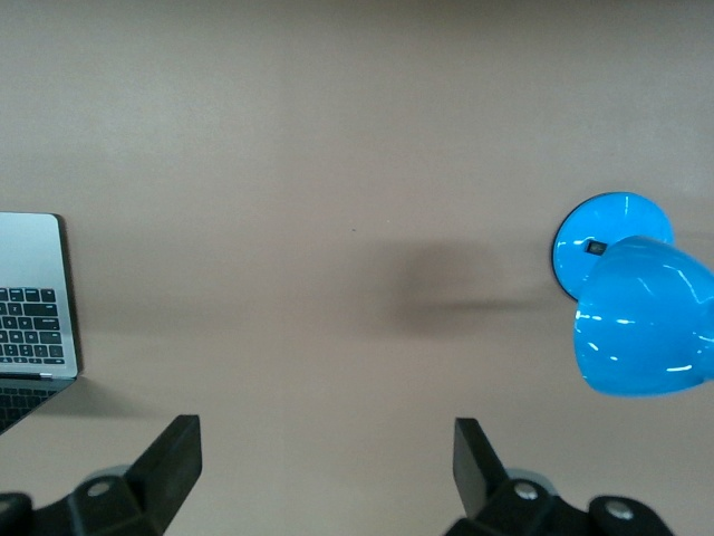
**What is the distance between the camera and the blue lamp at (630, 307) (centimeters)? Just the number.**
28

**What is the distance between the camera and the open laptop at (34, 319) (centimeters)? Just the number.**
53

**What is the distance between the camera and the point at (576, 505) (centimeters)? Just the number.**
60

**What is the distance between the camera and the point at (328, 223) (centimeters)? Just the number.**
51

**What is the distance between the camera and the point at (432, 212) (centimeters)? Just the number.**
51

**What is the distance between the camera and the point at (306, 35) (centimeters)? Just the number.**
47

